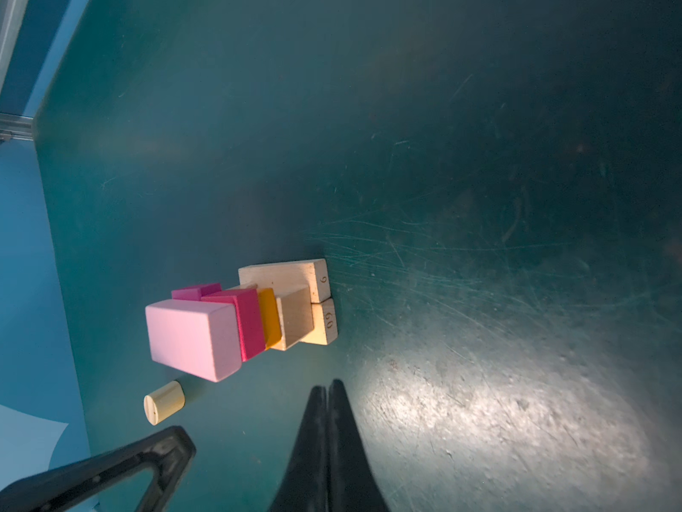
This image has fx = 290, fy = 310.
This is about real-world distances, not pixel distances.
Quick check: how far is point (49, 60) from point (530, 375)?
Approx. 69.4cm.
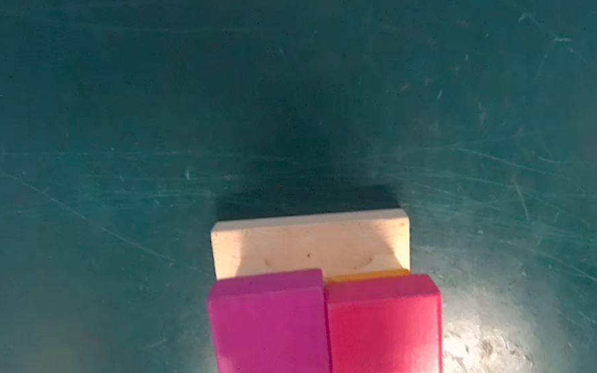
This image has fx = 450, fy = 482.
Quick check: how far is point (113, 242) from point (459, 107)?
Approx. 14.5cm.
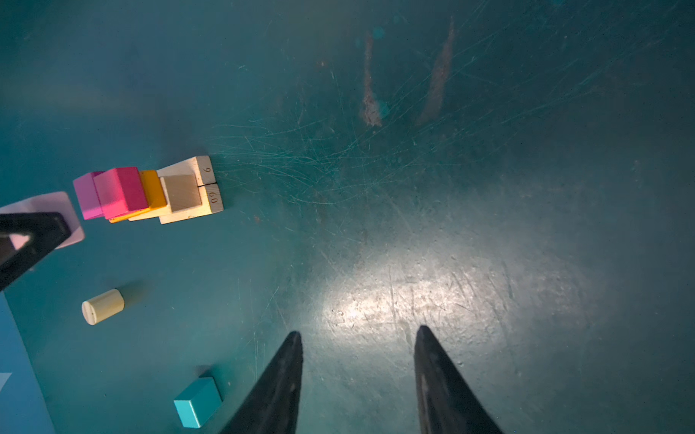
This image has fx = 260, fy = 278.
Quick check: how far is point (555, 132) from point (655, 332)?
Approx. 11.7cm.
